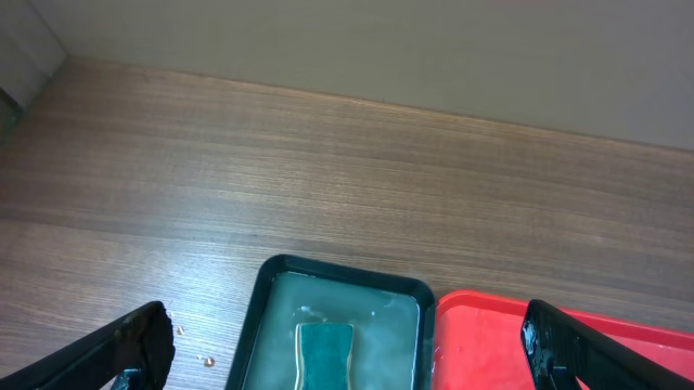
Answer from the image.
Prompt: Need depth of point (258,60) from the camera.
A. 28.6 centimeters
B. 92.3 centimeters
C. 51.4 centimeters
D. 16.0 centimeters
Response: C

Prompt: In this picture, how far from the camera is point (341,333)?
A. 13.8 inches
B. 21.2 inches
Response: A

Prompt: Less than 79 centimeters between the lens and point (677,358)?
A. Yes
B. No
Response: A

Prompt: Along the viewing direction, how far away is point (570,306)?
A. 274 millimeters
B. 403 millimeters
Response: B

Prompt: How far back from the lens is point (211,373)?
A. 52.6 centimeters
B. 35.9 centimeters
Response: B

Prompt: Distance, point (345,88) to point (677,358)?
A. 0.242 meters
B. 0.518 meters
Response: B

